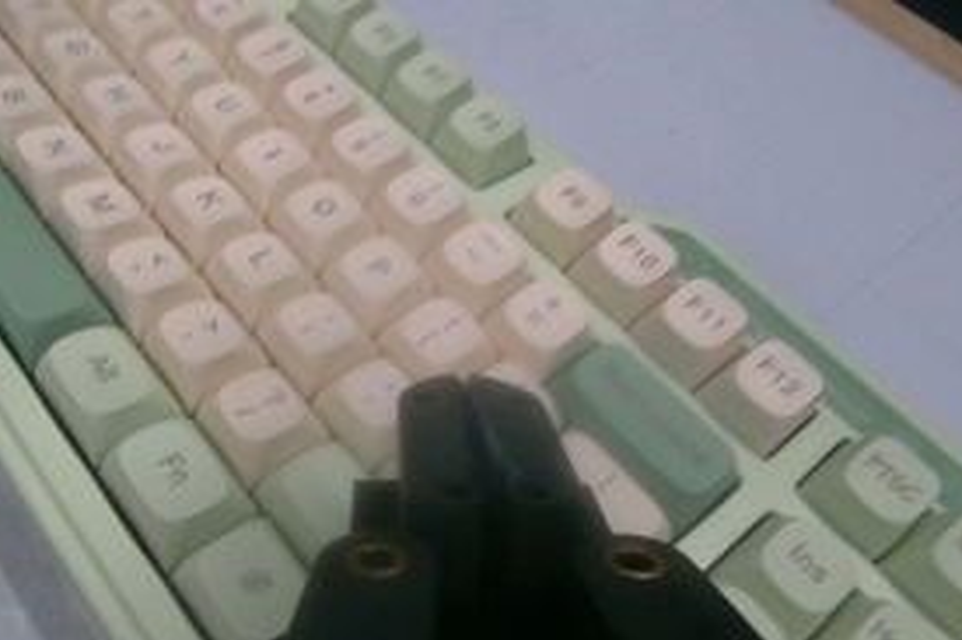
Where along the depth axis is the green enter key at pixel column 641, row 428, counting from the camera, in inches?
5.5
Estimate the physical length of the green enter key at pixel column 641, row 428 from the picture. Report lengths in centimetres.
3.6
